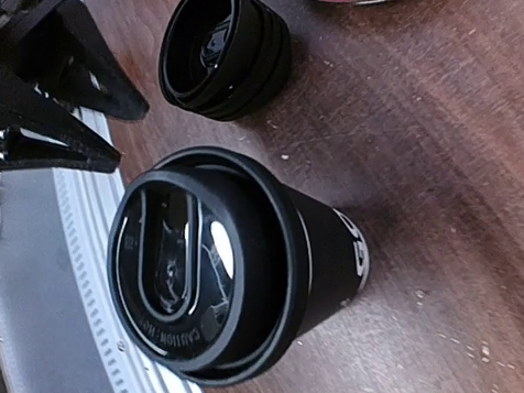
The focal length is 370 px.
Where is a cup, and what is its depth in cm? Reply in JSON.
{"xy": [228, 263], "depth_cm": 10.9}
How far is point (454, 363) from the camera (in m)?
0.189
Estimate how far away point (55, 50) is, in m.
0.145
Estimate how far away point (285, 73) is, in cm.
22.7
